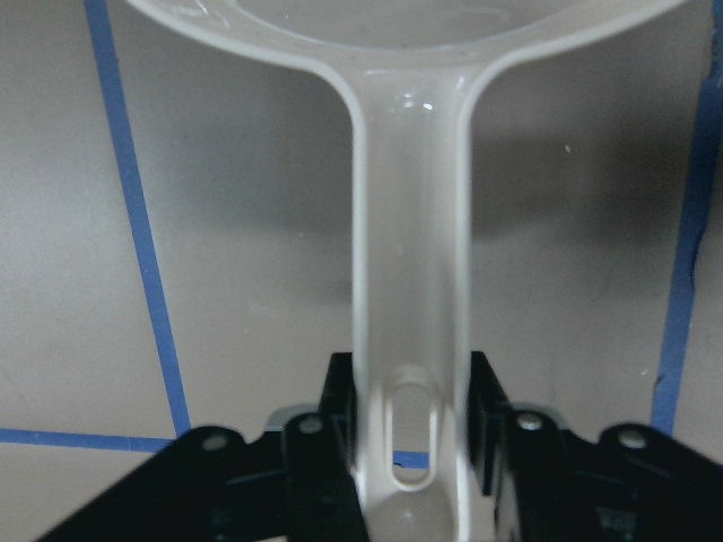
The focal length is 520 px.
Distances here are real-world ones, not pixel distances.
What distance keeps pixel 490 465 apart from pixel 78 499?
0.275 m

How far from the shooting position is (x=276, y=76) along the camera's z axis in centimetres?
22.1

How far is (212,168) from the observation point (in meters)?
0.236

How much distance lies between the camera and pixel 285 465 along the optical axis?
97 millimetres

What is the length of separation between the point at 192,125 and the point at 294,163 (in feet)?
0.159

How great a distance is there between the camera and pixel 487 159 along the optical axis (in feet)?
0.712

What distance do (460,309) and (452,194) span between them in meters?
0.038

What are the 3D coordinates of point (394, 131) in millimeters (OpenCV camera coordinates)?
(9, -45, 168)

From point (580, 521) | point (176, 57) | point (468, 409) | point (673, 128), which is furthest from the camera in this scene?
point (176, 57)

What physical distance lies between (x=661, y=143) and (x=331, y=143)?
0.437 ft

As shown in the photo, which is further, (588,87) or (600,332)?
(600,332)

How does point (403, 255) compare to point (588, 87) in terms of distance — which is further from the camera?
point (588, 87)

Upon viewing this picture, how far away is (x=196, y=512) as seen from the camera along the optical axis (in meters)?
0.089

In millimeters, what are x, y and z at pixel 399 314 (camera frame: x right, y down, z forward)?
(11, 15, 171)

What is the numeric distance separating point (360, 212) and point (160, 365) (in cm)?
15.7

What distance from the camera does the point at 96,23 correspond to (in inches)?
8.89

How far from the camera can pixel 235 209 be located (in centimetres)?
23.9

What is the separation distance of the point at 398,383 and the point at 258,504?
7.8 centimetres

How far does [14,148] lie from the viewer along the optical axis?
0.247 m

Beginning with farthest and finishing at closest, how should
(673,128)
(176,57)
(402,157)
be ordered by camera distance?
1. (176,57)
2. (673,128)
3. (402,157)

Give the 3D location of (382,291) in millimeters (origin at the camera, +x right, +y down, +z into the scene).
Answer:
(5, 7, 171)

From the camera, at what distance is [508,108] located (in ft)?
0.691

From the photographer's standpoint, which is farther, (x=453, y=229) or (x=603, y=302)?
(x=603, y=302)
